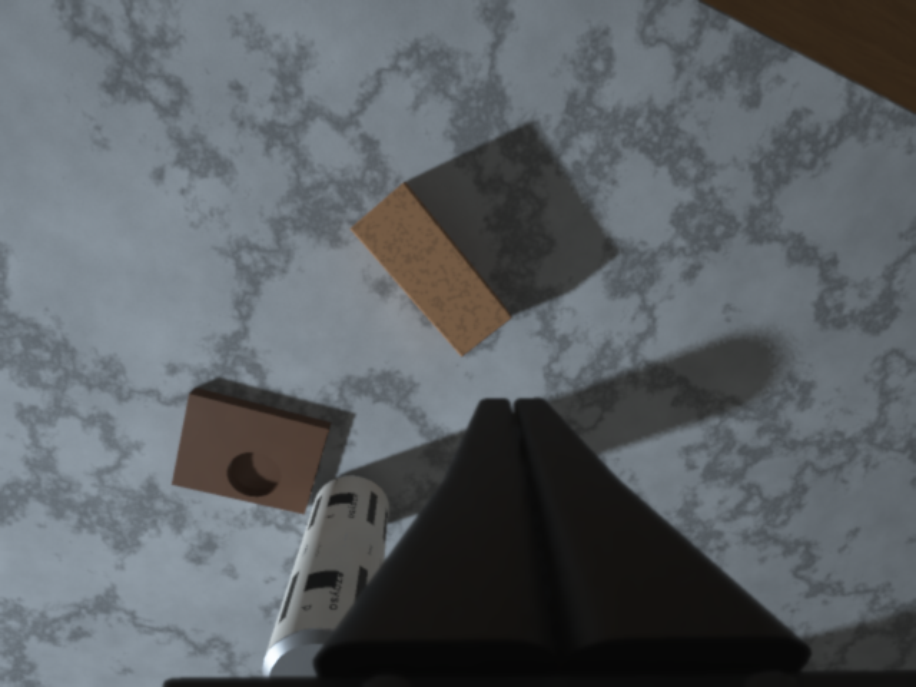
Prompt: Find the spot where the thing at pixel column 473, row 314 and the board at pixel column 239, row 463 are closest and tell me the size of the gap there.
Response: 4.1 inches

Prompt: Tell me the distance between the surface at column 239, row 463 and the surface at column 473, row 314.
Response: 7.8 inches

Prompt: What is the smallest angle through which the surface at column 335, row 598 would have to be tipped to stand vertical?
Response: 0°

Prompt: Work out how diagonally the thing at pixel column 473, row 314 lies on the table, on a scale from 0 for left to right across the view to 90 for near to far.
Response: 51°

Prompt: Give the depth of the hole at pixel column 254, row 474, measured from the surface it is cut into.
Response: 0.3 inches

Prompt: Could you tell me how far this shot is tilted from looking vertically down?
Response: 19°

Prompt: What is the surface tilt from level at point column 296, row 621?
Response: 90°

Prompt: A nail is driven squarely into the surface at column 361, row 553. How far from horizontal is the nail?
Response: 0°

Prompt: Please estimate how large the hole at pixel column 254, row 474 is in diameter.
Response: 1.4 inches

